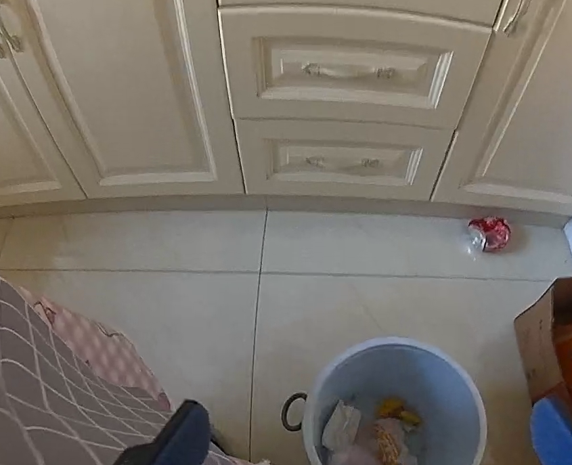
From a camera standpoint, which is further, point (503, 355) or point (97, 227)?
point (97, 227)

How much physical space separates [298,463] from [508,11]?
831mm

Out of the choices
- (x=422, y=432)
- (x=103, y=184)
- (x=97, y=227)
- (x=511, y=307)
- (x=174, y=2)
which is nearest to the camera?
(x=174, y=2)

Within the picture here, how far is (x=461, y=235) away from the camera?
3.061ft

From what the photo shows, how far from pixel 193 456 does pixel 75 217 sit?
1085 millimetres

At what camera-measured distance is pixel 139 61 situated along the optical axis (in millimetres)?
629

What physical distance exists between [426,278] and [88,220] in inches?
33.71

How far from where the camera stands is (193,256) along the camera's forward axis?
939mm

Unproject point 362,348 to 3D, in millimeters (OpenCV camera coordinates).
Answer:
(100, 154, 531)

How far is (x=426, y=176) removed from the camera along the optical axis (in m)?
0.82

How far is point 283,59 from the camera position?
24.34 inches

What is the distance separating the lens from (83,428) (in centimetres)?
18.8

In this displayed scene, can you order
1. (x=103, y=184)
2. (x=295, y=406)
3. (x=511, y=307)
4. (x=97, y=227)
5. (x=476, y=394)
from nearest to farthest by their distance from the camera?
(x=476, y=394)
(x=295, y=406)
(x=511, y=307)
(x=103, y=184)
(x=97, y=227)

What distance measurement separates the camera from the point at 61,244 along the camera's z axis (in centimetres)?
98.8

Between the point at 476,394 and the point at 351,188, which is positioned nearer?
the point at 476,394

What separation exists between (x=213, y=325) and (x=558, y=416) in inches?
31.90

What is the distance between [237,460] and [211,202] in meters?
0.71

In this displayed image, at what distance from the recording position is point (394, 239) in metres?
0.93

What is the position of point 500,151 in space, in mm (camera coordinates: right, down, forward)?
(409, -171, 729)

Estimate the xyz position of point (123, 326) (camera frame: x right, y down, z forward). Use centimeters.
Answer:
(-36.6, 19.3, 85.8)

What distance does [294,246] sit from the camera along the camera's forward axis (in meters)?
0.94

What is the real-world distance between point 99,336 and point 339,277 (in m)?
0.57

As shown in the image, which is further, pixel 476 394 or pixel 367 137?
pixel 367 137
